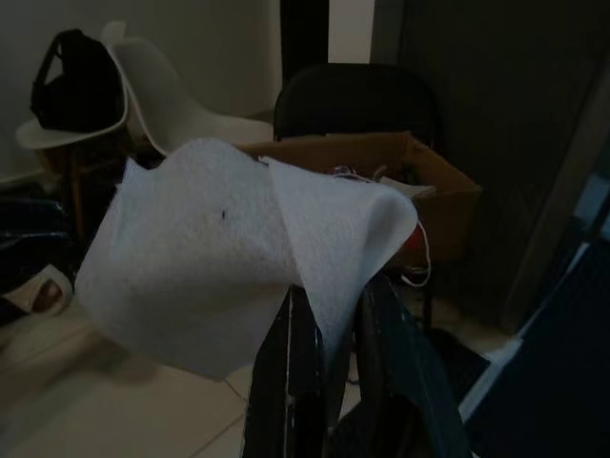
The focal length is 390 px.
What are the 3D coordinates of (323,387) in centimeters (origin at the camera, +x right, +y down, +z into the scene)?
(0.3, 2.8, 6.6)

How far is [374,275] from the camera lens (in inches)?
3.57

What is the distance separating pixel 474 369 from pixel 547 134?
0.625 m

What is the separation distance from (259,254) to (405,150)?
91.9 centimetres

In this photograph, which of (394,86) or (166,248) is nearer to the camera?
(166,248)

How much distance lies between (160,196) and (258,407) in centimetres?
6.9

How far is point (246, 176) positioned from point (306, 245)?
0.030 m

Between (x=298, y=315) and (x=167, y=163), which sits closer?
(x=298, y=315)

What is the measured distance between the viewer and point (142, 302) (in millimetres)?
107

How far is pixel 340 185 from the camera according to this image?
98 mm

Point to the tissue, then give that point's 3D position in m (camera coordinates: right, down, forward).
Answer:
(230, 268), at (-0.018, 0.010, 0.091)

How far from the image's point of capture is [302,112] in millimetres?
956

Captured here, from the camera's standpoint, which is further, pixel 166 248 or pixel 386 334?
pixel 166 248

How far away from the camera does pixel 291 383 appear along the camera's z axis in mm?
66

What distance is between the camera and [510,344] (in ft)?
3.601

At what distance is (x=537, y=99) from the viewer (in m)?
0.858

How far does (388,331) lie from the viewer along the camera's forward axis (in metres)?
0.074

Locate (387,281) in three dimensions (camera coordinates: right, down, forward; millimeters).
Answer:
(19, 13, 87)
